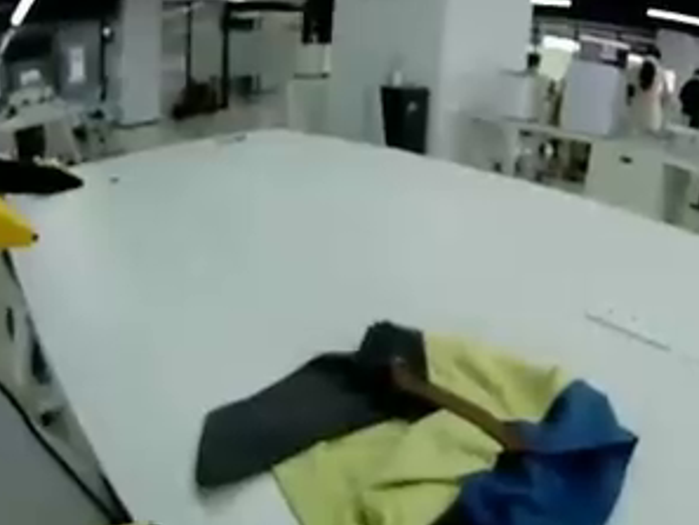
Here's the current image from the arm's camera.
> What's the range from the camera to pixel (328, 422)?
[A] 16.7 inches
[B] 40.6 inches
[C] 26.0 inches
[A] 16.7 inches
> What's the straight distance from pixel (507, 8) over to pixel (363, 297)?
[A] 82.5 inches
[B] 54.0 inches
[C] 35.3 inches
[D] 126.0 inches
[D] 126.0 inches
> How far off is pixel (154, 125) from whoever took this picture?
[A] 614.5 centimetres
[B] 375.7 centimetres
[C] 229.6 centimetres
[A] 614.5 centimetres
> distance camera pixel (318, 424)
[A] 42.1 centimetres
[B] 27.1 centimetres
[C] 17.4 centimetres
[A] 42.1 centimetres
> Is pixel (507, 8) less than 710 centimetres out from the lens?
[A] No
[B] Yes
[B] Yes
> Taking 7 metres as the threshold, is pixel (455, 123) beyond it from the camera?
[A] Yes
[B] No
[B] No
